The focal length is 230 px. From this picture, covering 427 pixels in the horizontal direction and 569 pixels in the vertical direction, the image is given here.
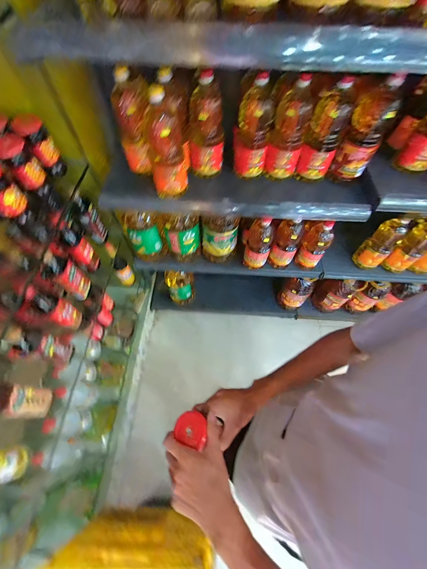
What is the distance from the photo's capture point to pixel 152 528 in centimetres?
62.2

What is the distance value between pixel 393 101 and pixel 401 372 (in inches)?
28.52

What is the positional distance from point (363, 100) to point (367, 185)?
0.817 ft

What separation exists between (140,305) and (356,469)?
1225mm

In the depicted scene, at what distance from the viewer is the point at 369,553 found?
0.597 ft

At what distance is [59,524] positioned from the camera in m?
0.835

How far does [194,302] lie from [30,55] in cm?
117.3

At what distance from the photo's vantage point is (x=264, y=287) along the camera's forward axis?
1.291 metres

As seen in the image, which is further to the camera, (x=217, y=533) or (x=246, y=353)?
(x=246, y=353)

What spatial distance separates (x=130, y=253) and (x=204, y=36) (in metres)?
0.785

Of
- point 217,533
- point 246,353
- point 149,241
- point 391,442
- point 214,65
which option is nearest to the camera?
point 391,442

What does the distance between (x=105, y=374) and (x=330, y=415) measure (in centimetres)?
117.0

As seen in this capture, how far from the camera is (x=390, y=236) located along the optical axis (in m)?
0.894

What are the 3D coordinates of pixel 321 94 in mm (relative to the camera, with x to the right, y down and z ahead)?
(287, -505, 614)

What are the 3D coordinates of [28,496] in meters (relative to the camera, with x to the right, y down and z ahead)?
(-0.499, 0.573, 0.624)

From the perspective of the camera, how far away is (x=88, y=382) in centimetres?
97.1

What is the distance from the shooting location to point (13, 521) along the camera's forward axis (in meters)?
0.586

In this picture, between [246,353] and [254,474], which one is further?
[246,353]

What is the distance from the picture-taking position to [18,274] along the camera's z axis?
68.5cm

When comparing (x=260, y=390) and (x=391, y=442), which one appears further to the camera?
(x=260, y=390)

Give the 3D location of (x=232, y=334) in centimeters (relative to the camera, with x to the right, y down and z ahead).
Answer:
(13.4, 35.4, 161.9)

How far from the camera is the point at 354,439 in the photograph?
0.246m

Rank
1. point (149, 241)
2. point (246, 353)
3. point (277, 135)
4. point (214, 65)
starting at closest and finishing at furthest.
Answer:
point (214, 65) < point (277, 135) < point (149, 241) < point (246, 353)
